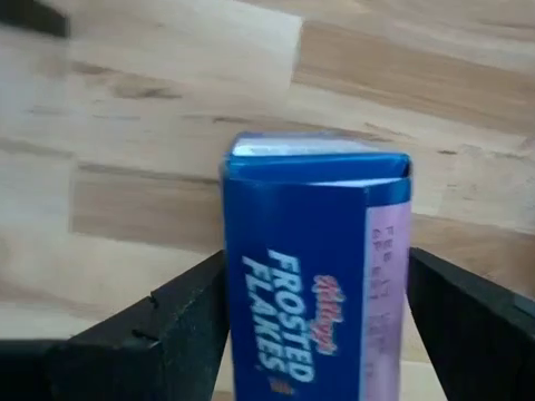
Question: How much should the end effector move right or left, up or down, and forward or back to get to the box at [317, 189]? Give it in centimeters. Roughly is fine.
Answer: left 0 cm / up 3 cm / back 2 cm

